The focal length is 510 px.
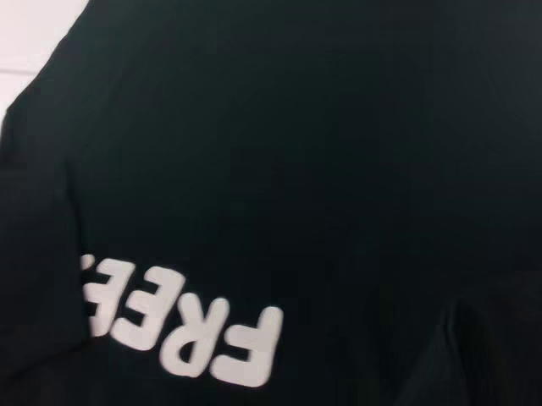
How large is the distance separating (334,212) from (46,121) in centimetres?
30.3

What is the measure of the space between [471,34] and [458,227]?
6.41 inches

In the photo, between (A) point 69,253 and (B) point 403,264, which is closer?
(B) point 403,264

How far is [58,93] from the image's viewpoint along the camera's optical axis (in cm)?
49.9

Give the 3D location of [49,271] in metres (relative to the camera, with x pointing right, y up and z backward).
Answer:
(-0.164, -0.049, -0.375)

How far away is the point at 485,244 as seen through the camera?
11.24 inches

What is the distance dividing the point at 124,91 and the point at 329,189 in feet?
0.773

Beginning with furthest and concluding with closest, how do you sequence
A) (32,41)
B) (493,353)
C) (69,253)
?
1. (32,41)
2. (69,253)
3. (493,353)

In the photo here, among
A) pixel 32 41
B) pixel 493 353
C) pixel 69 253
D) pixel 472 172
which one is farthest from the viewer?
pixel 32 41

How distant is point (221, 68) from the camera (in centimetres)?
45.0

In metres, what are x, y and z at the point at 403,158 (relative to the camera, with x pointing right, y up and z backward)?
(0.083, 0.030, -0.336)

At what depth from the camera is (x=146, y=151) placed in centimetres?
41.8

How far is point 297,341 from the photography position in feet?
0.946

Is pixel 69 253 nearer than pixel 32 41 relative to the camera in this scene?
Yes

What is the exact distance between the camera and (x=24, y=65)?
55.5cm

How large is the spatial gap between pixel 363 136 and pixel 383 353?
15.2cm

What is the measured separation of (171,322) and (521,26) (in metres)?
0.313

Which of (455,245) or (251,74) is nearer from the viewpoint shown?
(455,245)

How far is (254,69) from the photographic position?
43.4 cm

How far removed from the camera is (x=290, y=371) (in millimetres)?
280

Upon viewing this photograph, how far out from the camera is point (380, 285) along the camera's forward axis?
0.955 feet

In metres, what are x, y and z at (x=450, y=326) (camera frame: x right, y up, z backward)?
(0.089, -0.063, -0.265)

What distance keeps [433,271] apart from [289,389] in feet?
0.334
